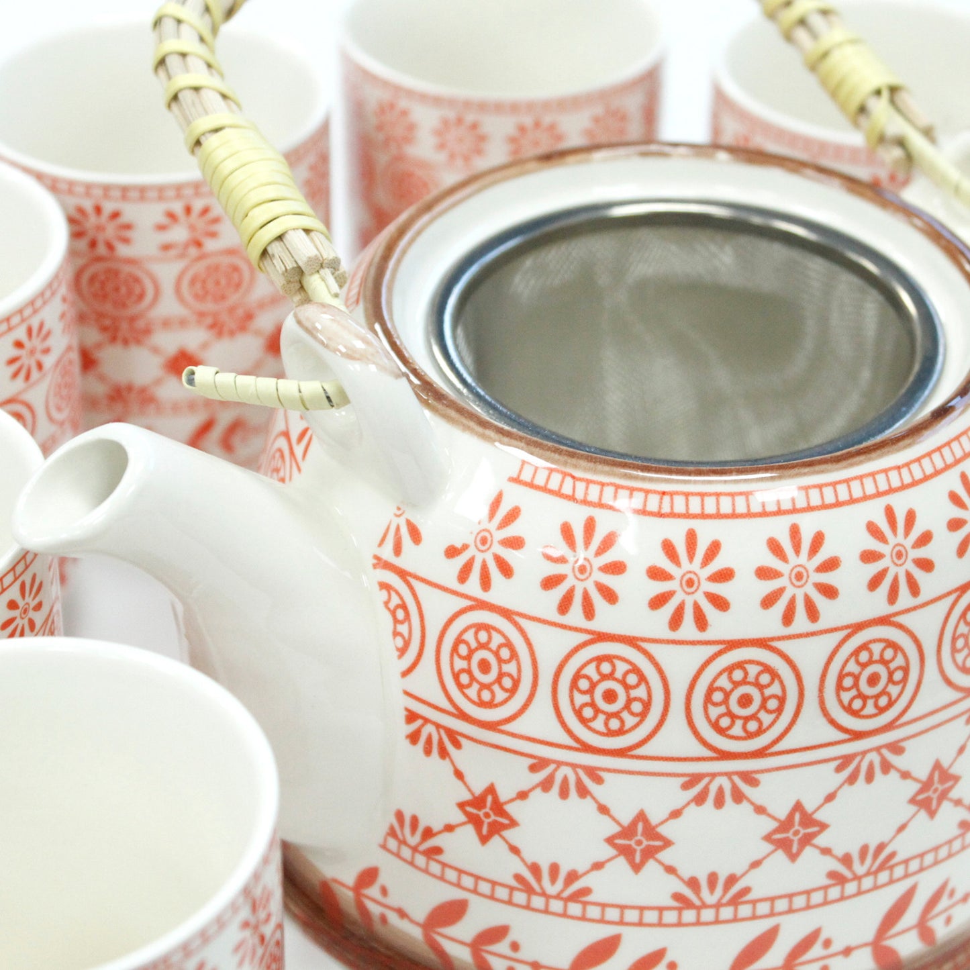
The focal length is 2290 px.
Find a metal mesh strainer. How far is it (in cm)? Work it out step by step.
Location: (688, 333)
Edges: (440, 321), (940, 348)
Size in the image = √((940 − 440)² + (348 − 321)²) = 501 px
Physical size ≈ 8.1 cm
Distance from the camera = focal length × physical size / size in the image = 2290 × 8.1 / 501 = 37.0 cm
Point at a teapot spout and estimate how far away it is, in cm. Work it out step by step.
Location: (246, 607)
Edges: (94, 429), (388, 791)
Size in the image = √((388 − 94)² + (791 − 429)²) = 466 px
Physical size ≈ 6.2 cm
Distance from the camera = focal length × physical size / size in the image = 2290 × 6.2 / 466 = 30.5 cm
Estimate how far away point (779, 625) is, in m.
0.293
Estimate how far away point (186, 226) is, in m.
0.392
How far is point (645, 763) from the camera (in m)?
0.297
